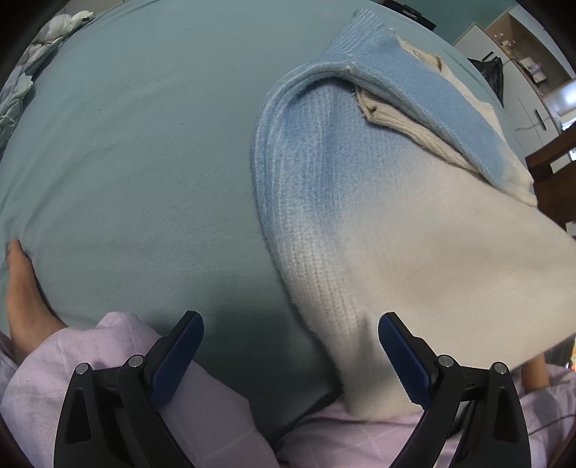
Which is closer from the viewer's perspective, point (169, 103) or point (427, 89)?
point (169, 103)

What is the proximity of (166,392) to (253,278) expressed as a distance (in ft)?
0.357

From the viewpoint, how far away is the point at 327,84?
0.194 metres

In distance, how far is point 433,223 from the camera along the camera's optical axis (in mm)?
210

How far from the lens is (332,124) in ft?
0.622

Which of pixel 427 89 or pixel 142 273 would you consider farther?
pixel 427 89

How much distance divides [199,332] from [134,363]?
47mm

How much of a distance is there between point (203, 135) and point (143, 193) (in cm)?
7.5

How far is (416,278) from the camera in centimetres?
19.8

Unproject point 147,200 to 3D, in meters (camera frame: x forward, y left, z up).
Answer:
(0.157, 0.120, 0.042)

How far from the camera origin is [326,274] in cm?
15.1

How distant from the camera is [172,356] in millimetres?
74

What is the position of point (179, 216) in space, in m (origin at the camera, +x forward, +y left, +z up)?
(0.161, 0.088, 0.027)

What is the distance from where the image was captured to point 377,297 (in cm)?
18.0

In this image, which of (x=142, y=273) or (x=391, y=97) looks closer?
(x=142, y=273)

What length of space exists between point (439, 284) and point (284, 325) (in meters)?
0.177

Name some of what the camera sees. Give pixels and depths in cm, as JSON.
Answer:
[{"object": "teal bedsheet", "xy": [137, 151], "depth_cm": 15.9}, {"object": "blue-and-cream knit sweater", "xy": [378, 216], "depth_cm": 19.2}]

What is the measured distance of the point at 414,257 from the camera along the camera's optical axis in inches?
7.82
